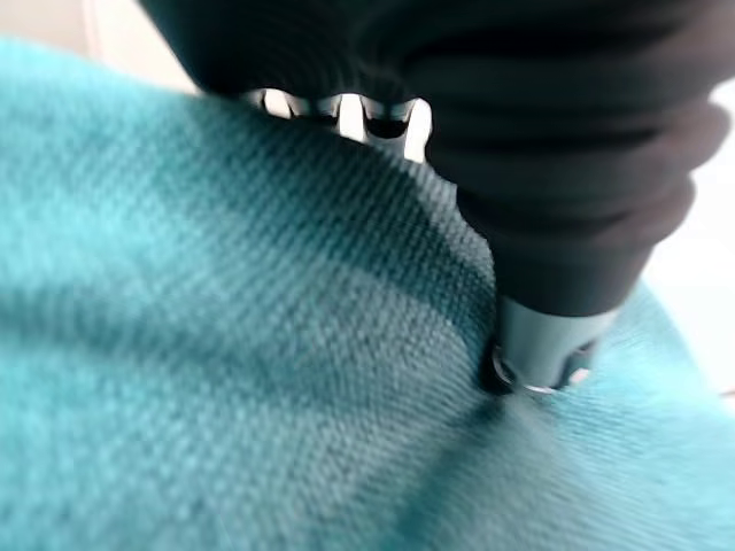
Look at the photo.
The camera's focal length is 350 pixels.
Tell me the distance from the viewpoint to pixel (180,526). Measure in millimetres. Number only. 64
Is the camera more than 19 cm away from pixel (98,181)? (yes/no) No.
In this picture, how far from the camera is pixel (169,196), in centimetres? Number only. 9.0
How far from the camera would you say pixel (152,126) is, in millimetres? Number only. 95
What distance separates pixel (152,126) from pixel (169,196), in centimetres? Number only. 2.2
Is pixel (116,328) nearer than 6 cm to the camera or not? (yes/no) No.
